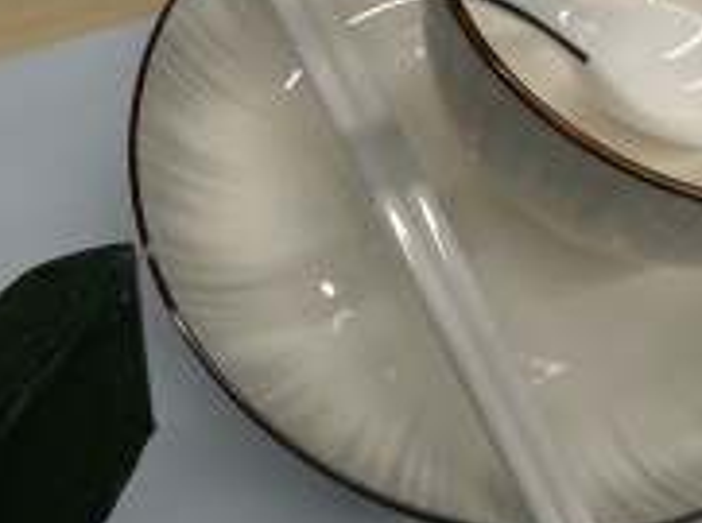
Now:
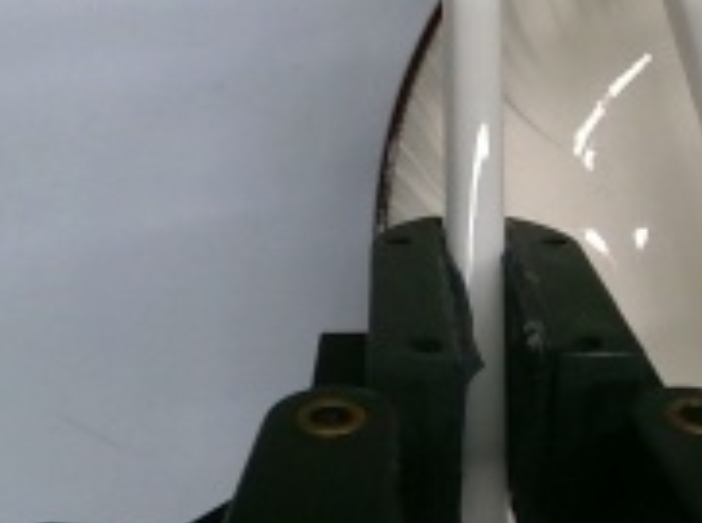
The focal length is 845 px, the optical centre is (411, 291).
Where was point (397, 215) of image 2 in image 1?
[148, 181]
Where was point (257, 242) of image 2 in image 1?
[76, 234]
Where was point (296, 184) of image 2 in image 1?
[96, 189]
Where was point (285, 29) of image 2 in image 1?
[66, 85]
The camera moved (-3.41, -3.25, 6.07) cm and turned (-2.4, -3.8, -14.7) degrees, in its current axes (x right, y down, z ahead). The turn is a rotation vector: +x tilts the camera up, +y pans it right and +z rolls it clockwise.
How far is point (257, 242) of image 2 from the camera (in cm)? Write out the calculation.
In image 1: (76, 234)
Lens distortion: small
Without the rotation = (76, 234) rotated by (2.4, 3.8, 14.7) degrees = (166, 126)
Shift in y = 126 - 242 = -116 px
Pixels from centre = 126 - 291 = -165 px
Depth = (focal length · move down - pixels from centre · move ahead) / shift = (845 · (-3.25) - (-165) · 6.07) / (-116) = (-2746.25 - (-1001.55)) / (-116) = -1744.7 / (-116) = 15.0 cm
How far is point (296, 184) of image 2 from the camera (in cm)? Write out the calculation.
In image 1: (96, 189)
Lens distortion: small
Without the rotation = (96, 189) rotated by (2.4, 3.8, 14.7) degrees = (195, 87)
Shift in x = 195 - 296 = -101 px
Pixels from centre = 195 - 411 = -216 px
Depth = (focal length · move right - pixels from centre · move ahead) / shift = (845 · (-3.41) - (-216) · 6.07) / (-101) = (-2881.45 - (-1311.12)) / (-101) = -1570.33 / (-101) = 15.5 cm
